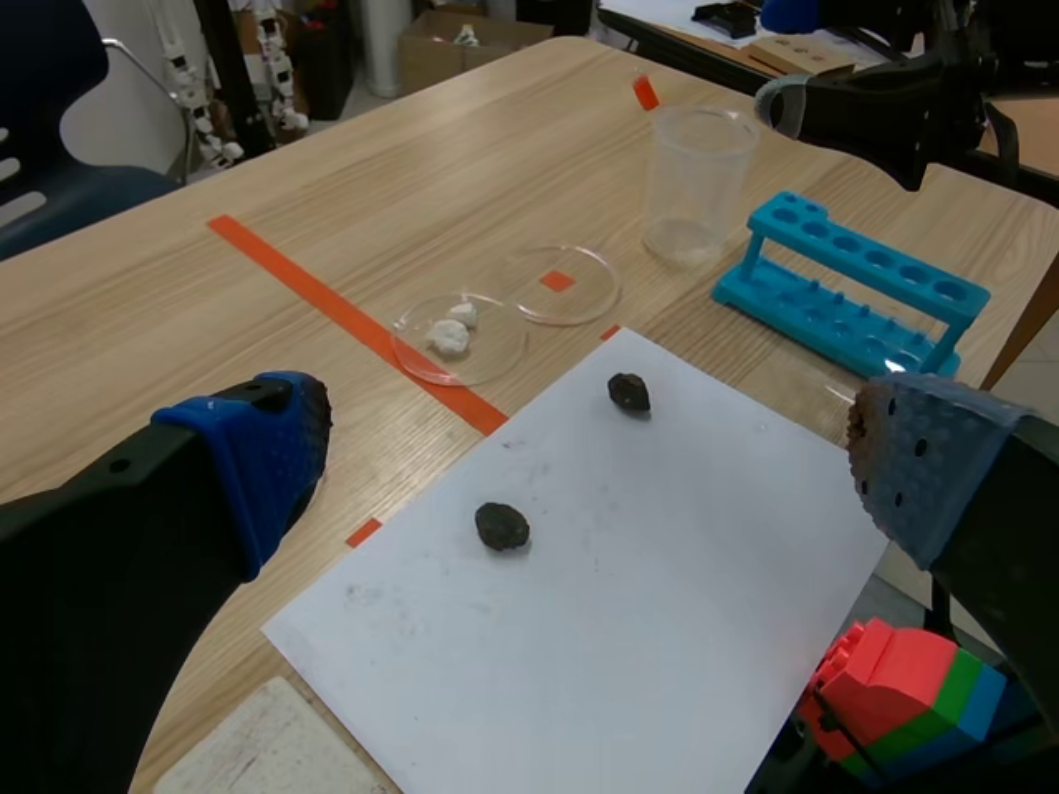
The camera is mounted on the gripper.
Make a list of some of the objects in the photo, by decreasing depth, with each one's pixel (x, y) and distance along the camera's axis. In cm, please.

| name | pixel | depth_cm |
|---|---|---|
| cardboard box | [427, 55] | 215.5 |
| cardboard box | [247, 28] | 182.8 |
| dark blue chair | [53, 53] | 93.3 |
| clear petri dish | [551, 285] | 49.0 |
| white lump | [465, 313] | 44.9 |
| clear petri dish | [498, 343] | 44.6 |
| blue test tube rack | [859, 339] | 44.0 |
| clear plastic beaker | [702, 156] | 43.6 |
| white lump | [449, 338] | 43.0 |
| dark rock | [629, 392] | 40.0 |
| dark rock | [500, 526] | 33.5 |
| white paper sheet | [631, 584] | 33.2 |
| colorful toy block | [915, 700] | 24.2 |

